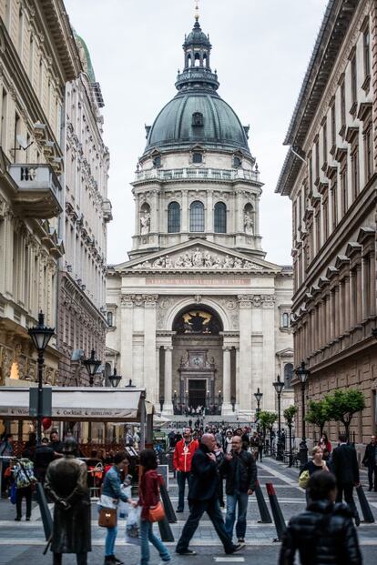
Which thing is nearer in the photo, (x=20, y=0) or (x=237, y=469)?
(x=237, y=469)

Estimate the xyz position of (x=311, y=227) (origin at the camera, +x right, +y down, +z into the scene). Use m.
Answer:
(6.48, -2.87, 54.09)

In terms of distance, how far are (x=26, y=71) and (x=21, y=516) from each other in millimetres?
17937

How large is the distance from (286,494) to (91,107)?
3745 cm

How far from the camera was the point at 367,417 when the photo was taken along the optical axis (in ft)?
119

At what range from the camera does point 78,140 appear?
51.6 metres

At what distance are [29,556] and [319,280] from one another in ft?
116

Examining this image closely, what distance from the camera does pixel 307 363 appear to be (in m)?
56.3

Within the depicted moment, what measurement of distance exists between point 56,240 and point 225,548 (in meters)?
27.5

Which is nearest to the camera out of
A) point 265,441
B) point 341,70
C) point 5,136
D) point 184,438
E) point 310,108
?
point 184,438

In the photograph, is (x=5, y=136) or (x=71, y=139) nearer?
(x=5, y=136)

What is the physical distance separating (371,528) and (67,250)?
102ft

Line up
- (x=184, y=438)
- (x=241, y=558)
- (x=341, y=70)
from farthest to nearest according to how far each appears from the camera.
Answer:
(x=341, y=70) > (x=184, y=438) > (x=241, y=558)

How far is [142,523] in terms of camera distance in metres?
13.0

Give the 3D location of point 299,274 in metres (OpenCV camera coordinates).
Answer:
(6.68, -0.49, 62.16)

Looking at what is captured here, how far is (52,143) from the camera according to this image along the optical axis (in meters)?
38.5

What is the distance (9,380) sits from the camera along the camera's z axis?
29781mm

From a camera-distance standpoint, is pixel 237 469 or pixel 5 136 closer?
pixel 237 469

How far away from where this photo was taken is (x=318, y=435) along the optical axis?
5141cm

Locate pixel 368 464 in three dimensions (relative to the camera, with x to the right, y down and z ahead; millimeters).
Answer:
(4952, 5015, 28359)

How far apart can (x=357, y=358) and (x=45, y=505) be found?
80.9ft

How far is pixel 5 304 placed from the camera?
96.8ft

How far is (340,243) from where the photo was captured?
41.8 metres
